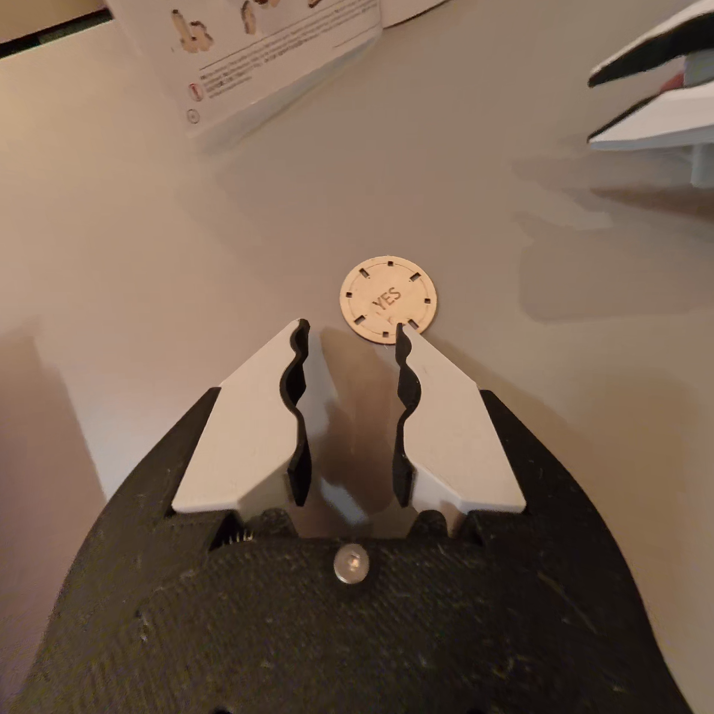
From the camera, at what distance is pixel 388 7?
0.730ft

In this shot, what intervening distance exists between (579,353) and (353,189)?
162 millimetres

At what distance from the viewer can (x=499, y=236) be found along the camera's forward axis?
0.181m

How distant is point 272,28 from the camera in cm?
18.2

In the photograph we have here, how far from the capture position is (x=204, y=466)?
70mm

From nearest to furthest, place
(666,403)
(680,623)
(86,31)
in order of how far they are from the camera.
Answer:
(680,623)
(666,403)
(86,31)

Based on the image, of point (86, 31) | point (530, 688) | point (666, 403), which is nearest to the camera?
point (530, 688)

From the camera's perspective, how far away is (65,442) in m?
0.148

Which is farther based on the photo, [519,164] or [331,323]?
[519,164]

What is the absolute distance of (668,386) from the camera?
155mm

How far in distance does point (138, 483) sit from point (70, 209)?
0.212m

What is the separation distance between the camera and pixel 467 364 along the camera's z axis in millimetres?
159

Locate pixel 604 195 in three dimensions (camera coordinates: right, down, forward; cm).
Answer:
(15.4, -10.1, 18.9)

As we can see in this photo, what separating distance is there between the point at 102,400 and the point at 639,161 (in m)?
0.349

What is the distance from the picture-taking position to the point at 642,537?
136 mm

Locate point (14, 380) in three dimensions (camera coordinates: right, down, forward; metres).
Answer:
(-0.178, 0.012, 0.157)

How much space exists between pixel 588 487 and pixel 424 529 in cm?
13.0

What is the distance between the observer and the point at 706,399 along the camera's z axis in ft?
0.502

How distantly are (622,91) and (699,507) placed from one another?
26.8 cm

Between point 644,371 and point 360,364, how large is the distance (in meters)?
0.148

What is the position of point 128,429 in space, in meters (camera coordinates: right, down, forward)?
(-0.114, 0.036, 0.150)

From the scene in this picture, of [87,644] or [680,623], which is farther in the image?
[680,623]

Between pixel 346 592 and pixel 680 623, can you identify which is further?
pixel 680 623
